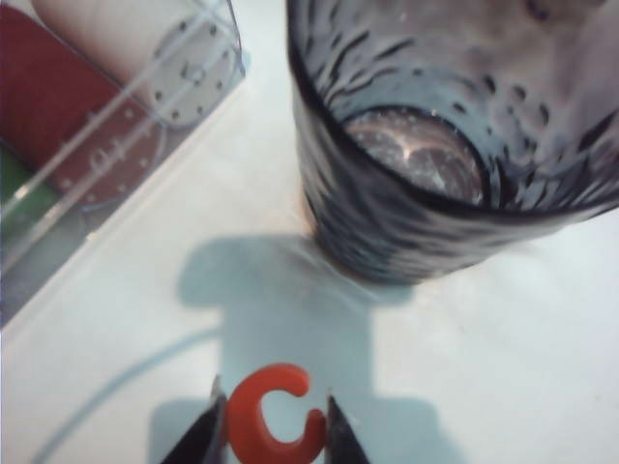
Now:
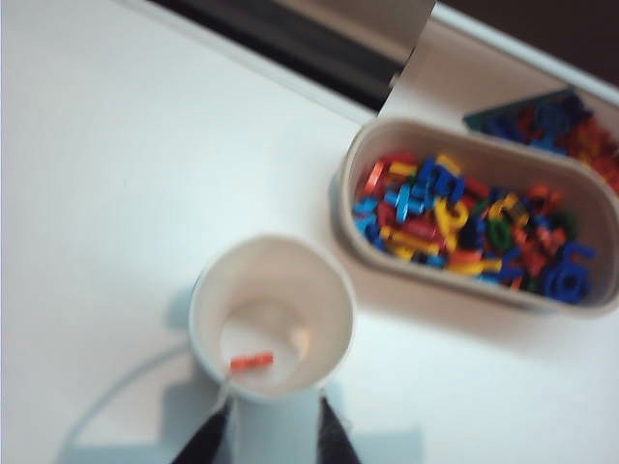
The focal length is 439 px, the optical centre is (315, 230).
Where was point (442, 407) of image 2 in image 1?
out of view
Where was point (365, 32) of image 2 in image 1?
out of view
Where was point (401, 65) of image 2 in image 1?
out of view
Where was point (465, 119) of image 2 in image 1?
out of view
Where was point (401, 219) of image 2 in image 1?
out of view
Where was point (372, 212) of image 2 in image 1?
out of view
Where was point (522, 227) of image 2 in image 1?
out of view
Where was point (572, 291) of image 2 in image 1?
out of view
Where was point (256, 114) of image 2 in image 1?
out of view
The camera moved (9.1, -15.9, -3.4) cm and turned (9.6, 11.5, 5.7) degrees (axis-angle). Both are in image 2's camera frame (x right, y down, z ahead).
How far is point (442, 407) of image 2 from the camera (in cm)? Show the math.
In image 1: out of view, so can't triangulate
Estimated depth ≈ 27.1 cm
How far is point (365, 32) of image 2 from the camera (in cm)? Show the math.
In image 1: out of view, so can't triangulate
Estimated depth ≈ 40.4 cm
